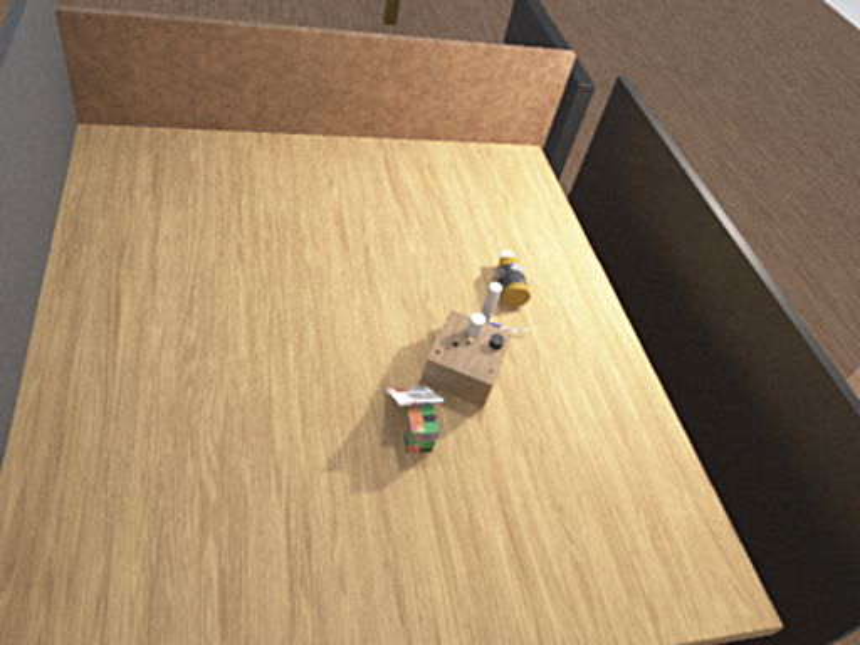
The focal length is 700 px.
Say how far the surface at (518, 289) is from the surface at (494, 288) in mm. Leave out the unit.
77
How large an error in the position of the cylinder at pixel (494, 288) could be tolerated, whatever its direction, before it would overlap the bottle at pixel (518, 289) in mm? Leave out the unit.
37
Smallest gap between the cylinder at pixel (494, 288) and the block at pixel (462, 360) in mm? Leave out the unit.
61
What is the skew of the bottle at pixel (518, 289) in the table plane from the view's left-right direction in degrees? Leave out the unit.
83
